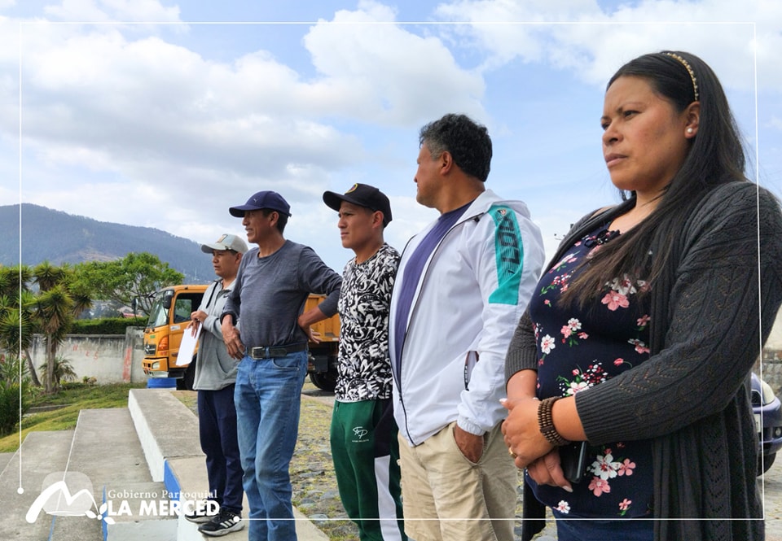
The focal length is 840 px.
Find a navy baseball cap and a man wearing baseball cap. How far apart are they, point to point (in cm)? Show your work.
Navy baseball cap: at (362, 200), depth ≈ 357.8 cm
Man wearing baseball cap: at (365, 369), depth ≈ 328.1 cm
Difference across the image ≈ 68.7 cm
Depth difference = 357.8 - 328.1 = 29.7 cm
Straight-line distance = √(difference across the image² + depth difference²) = √(68.7² + 29.7²) = 74.8 cm
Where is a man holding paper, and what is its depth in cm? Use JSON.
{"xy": [219, 395], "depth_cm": 434.5}
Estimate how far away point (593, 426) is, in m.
2.055
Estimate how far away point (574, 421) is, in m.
2.084
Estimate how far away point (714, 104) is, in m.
2.093
